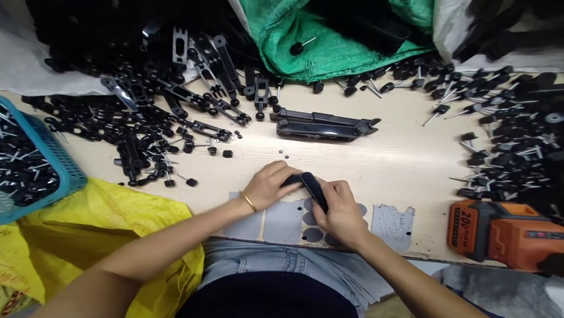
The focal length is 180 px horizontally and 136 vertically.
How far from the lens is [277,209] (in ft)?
1.01

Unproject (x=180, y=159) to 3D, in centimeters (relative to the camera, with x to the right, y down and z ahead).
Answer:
(-18.7, 0.0, 32.2)

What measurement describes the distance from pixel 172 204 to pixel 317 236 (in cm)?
26.6

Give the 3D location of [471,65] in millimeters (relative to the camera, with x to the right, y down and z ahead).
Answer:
(294, -185, 363)

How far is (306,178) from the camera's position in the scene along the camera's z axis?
29.0cm

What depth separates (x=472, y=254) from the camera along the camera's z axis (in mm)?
274

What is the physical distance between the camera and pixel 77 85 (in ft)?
0.98

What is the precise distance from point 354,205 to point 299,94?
0.839 ft

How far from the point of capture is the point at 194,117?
33.3 cm

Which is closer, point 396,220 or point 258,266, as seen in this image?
point 258,266

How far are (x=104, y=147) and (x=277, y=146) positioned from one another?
32.4 centimetres

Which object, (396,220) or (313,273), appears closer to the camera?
(313,273)

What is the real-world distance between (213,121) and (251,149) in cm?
9.4

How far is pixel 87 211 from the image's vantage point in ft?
0.94

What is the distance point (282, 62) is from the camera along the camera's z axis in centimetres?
32.9

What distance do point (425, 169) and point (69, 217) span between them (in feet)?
2.13

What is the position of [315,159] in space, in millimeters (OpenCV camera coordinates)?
(56, 5, 330)

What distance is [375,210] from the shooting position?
1.039 feet

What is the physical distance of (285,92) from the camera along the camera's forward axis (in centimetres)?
34.9

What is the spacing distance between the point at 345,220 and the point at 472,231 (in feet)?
0.64
